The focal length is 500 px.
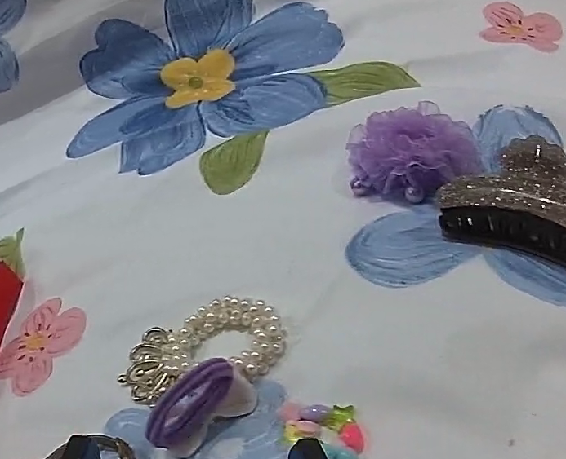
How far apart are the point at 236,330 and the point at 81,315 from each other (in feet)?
0.39

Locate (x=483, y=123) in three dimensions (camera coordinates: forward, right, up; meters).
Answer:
(0.315, 0.136, 0.074)

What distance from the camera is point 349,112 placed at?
37.3 cm

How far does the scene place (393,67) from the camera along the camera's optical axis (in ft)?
1.33

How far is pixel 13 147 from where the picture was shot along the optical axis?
511 millimetres

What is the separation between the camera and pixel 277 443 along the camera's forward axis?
20.1 centimetres

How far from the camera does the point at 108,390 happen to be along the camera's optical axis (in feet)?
0.83

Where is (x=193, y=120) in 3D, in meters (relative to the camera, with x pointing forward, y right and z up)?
(0.440, -0.076, 0.099)

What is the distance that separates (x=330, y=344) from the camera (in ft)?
0.75

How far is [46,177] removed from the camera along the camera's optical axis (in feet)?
1.47

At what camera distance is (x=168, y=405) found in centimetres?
20.6

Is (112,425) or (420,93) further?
(420,93)

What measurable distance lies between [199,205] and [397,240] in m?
0.14

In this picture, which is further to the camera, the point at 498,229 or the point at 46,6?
the point at 46,6

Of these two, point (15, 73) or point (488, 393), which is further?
point (15, 73)

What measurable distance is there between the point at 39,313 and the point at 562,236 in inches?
13.24

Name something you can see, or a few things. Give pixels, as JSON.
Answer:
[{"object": "pearl bracelet", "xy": [220, 347]}, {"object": "purple pom-pom tie", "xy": [403, 152]}, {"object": "purple hair tie", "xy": [195, 404]}]

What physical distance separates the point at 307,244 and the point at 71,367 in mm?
160
